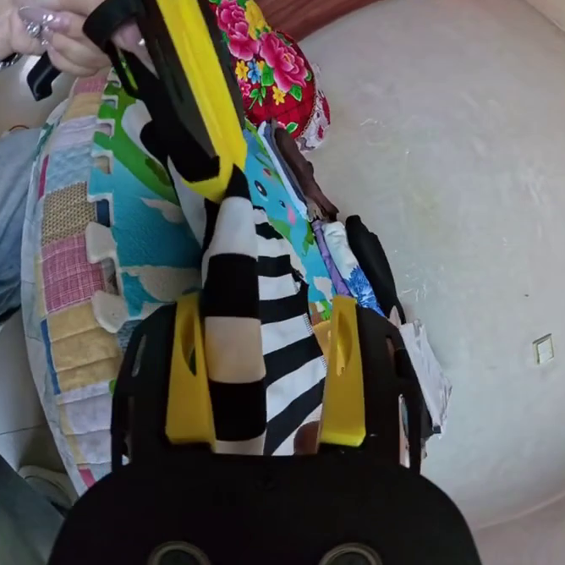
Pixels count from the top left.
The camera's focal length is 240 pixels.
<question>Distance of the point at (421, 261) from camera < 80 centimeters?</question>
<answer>No</answer>
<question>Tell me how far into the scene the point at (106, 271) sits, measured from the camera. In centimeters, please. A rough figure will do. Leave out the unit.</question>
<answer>26</answer>
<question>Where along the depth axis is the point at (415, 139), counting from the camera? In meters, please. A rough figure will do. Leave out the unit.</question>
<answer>1.19</answer>
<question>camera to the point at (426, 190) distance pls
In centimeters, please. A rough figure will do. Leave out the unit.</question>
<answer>118</answer>
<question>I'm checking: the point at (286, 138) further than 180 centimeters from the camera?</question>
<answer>No</answer>
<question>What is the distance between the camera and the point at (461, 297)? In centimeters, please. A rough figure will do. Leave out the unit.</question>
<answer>110</answer>
